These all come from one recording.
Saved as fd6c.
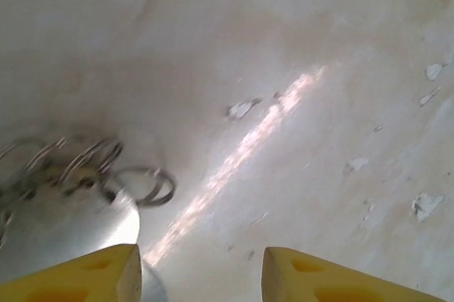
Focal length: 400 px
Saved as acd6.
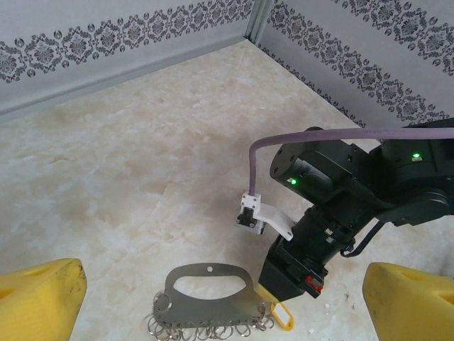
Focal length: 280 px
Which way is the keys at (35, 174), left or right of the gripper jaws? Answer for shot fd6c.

left

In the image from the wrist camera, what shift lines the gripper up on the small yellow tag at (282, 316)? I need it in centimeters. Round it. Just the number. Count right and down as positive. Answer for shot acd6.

[8, 27]

